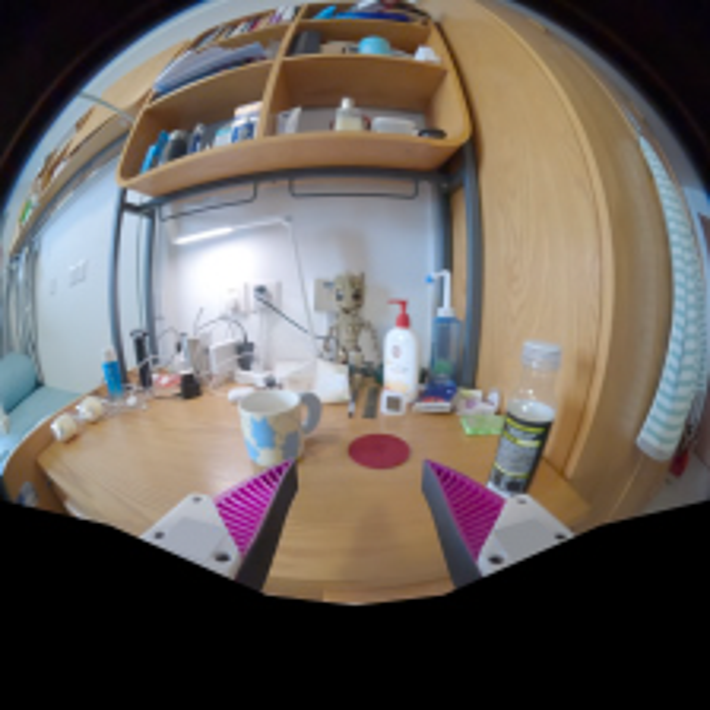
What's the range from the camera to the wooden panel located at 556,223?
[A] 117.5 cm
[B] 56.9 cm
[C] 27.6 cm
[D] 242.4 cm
[C]
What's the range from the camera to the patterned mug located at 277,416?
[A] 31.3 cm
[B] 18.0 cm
[A]
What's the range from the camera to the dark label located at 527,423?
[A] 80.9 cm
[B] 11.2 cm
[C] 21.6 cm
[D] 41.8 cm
[C]
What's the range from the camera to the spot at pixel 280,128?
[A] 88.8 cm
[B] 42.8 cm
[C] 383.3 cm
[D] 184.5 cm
[B]
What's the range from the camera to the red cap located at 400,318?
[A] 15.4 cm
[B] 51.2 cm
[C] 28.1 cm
[B]
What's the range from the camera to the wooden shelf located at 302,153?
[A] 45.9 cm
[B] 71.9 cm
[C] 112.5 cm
[A]
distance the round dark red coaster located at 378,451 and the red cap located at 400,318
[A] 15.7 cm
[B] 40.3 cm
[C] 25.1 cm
[C]
